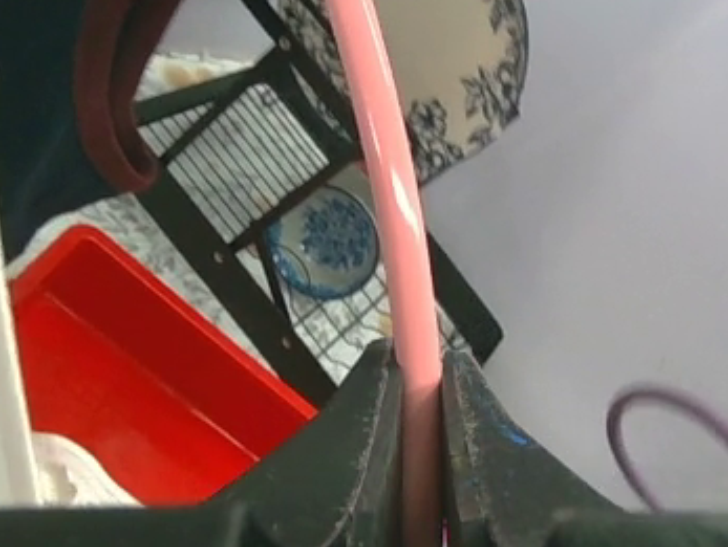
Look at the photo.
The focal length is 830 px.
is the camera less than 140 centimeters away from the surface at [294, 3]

yes

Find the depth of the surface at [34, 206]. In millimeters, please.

That's 451 millimeters.

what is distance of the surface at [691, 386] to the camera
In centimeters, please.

Around 87.1 centimeters.

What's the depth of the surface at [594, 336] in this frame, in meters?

Roughly 0.942 meters from the viewpoint.

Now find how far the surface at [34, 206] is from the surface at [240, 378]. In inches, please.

Roughly 10.3 inches in a straight line.

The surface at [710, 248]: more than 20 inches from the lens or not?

yes

